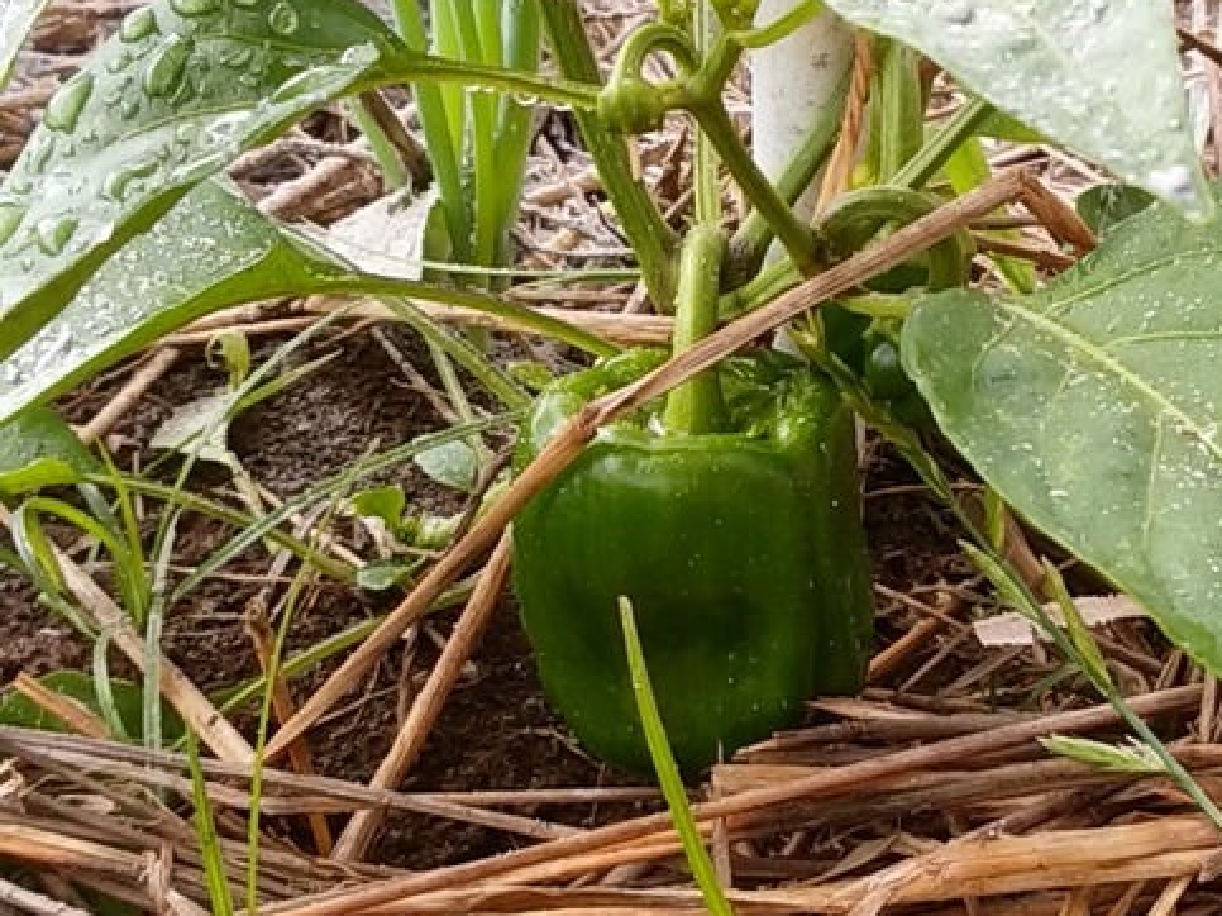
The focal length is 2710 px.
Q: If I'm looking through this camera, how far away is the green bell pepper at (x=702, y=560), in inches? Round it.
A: 21 inches
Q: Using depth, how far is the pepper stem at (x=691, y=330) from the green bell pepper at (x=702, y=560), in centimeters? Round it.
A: 4 centimeters
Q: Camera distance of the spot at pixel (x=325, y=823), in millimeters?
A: 551 millimeters
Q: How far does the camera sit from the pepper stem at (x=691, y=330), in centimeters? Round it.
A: 51 centimeters
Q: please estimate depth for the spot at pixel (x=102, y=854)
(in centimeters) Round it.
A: 52 centimeters
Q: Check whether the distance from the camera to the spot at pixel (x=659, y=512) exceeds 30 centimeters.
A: yes
